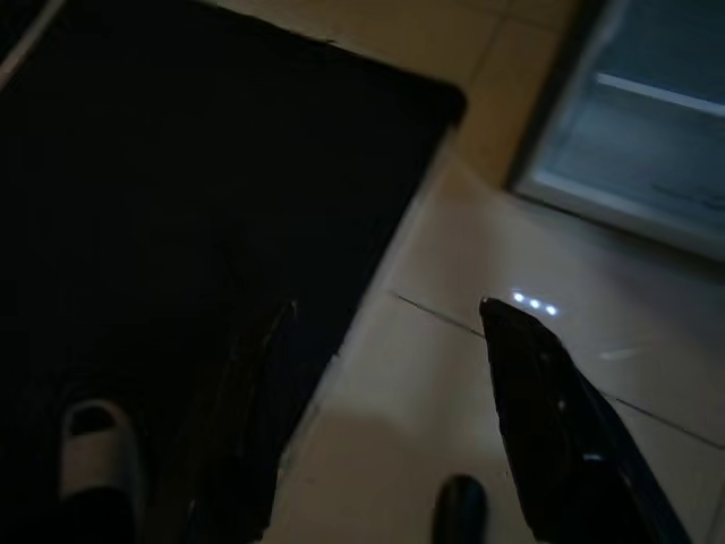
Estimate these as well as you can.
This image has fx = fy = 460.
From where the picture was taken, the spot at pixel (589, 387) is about 7.7 centimeters away.
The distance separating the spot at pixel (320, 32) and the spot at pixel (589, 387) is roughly 98.0 centimeters.
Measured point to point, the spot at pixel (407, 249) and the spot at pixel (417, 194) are 10.1 centimeters apart.
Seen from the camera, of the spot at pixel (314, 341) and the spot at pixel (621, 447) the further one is the spot at pixel (314, 341).
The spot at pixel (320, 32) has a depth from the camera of 91.2 centimeters.
